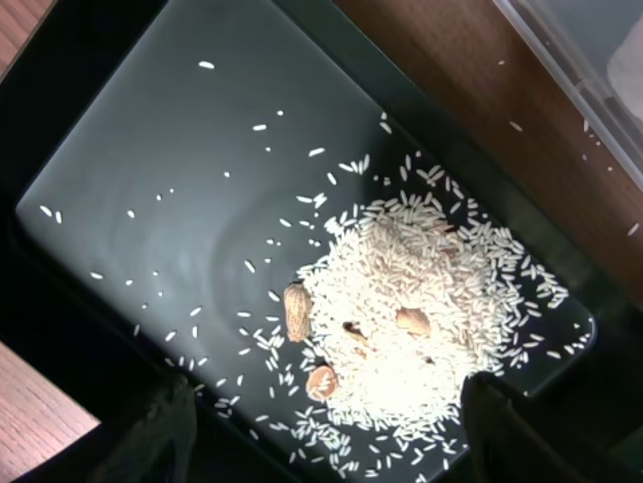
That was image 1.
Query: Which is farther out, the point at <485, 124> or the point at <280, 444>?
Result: point at <280, 444>
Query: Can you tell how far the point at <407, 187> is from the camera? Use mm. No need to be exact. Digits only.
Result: 194
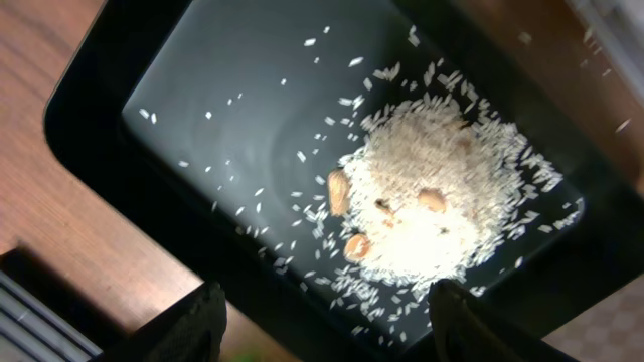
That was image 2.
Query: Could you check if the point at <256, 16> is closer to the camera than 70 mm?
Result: No
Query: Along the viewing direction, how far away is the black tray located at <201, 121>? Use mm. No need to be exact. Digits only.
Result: 197
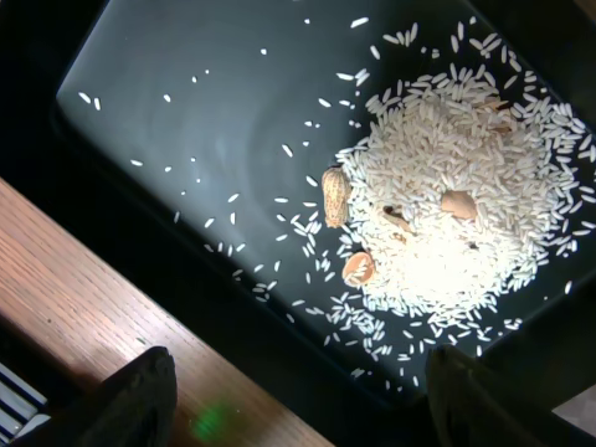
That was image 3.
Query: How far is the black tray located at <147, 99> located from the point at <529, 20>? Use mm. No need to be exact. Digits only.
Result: 163
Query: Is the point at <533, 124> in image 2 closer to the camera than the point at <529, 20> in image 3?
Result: No
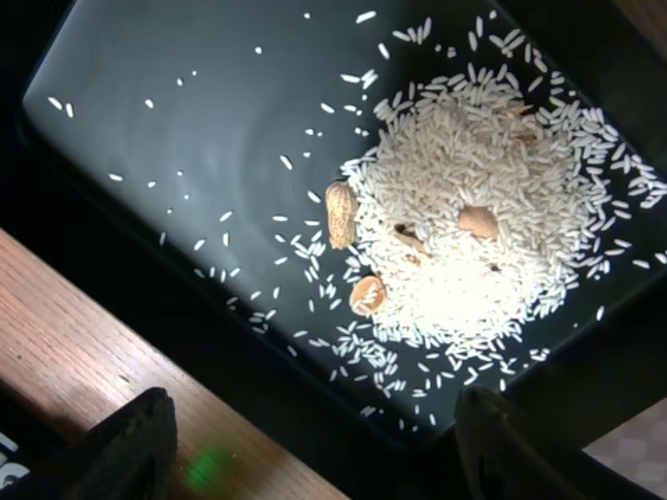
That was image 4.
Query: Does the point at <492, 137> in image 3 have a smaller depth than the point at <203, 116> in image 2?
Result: Yes
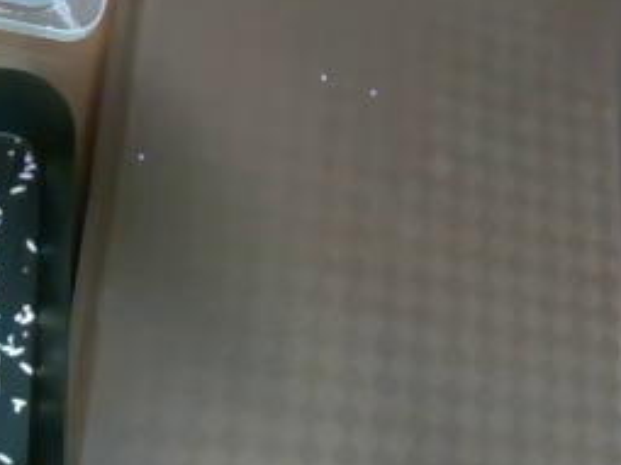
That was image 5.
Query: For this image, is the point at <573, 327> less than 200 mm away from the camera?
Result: No
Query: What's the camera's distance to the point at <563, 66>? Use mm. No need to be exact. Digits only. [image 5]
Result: 481
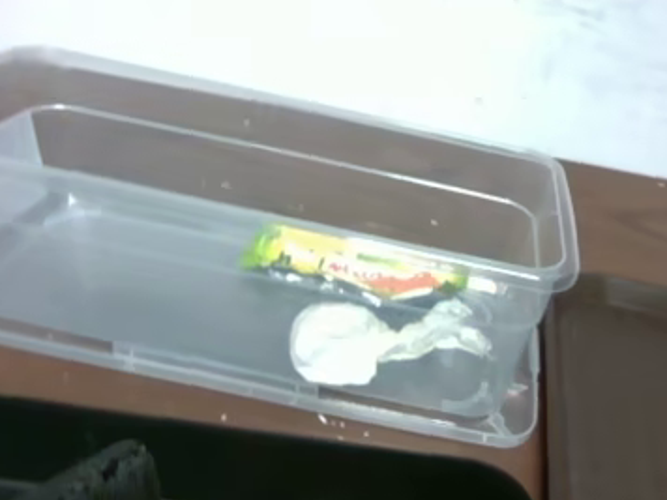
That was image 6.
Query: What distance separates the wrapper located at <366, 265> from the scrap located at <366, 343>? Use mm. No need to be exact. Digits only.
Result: 53
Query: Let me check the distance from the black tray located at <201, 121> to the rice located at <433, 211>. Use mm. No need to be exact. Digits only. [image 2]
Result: 147
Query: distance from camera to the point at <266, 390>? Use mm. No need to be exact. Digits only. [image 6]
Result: 308
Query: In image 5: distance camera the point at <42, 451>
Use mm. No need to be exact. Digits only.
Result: 296
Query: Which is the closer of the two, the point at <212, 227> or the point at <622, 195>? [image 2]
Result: point at <622, 195>
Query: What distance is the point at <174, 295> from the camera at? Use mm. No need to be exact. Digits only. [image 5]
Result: 346
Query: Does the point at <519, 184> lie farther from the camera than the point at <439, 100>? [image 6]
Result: No
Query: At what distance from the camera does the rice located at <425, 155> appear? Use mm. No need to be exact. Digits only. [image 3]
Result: 173
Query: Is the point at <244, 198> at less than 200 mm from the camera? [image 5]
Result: No
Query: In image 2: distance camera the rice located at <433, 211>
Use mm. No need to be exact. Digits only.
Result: 186
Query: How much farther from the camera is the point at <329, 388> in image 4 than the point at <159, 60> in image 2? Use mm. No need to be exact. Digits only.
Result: 32
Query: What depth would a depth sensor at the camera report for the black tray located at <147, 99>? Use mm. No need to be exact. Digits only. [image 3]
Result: 188
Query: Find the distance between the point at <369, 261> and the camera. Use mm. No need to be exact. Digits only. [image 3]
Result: 197
